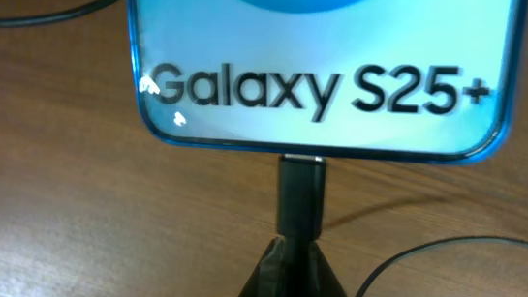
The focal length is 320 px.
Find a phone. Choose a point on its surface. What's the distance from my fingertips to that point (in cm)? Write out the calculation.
Where the fingertips would meet: at (296, 254), depth ≈ 9.5 cm
Phone: at (349, 62), depth ≈ 6.0 cm
Forward = object depth - fingertip depth = 6.0 - 9.5 = -3.5 cm
Right of the fingertips ≈ 1.0 cm
Down from the fingertips ≈ -4.9 cm
Straight-line distance = sqrt(forward^2 + right^2 + down^2) = sqrt((-3.5)^2 + 1.0^2 + (-4.9)^2) = 6.1 cm
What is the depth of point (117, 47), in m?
0.36
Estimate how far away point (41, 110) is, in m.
0.35
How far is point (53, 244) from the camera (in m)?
0.32
